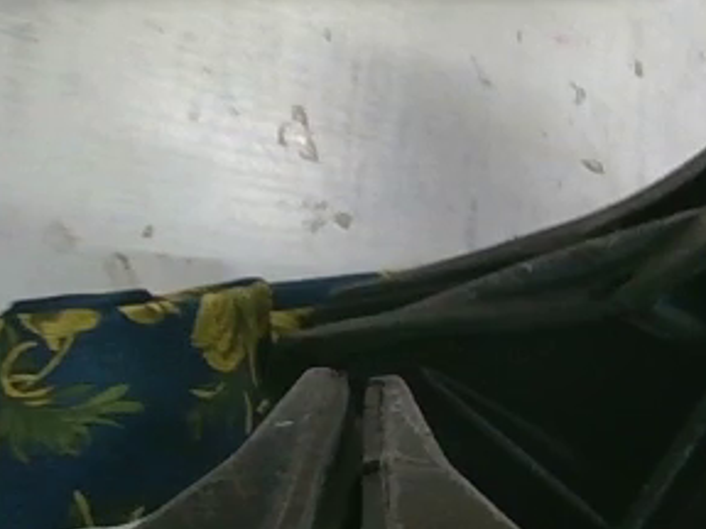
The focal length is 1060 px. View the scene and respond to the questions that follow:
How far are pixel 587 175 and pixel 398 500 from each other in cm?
26.1

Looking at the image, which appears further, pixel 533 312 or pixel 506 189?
pixel 506 189

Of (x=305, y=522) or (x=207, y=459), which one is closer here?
(x=305, y=522)

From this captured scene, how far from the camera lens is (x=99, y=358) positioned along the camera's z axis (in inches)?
7.30

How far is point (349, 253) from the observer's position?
273 mm

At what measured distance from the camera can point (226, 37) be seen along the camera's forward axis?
249mm

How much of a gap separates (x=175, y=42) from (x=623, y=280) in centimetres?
11.7

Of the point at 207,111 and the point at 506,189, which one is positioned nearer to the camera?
the point at 207,111

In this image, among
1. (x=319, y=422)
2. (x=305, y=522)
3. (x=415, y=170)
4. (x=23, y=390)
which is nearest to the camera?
(x=305, y=522)

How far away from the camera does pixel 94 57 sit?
0.226 m

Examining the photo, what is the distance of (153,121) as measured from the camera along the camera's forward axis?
9.26 inches

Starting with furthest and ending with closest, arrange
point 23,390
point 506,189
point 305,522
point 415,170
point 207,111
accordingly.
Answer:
point 506,189 > point 415,170 > point 207,111 > point 23,390 > point 305,522

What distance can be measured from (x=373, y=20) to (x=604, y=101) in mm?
104

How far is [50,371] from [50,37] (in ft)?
0.245

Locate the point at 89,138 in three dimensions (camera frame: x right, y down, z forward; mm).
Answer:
(-55, -26, 225)

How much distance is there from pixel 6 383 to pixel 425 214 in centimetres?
13.8

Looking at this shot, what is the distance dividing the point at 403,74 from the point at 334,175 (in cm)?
3.8

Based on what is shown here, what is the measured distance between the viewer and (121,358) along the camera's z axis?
0.612 ft

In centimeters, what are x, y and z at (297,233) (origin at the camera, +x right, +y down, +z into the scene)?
(-1.3, -0.7, 26.1)

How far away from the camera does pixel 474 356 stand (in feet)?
0.650

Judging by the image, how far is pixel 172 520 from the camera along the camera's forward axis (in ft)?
0.301

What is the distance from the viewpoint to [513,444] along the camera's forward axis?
199 millimetres

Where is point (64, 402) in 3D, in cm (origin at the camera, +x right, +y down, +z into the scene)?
(-4.9, 2.4, 18.4)
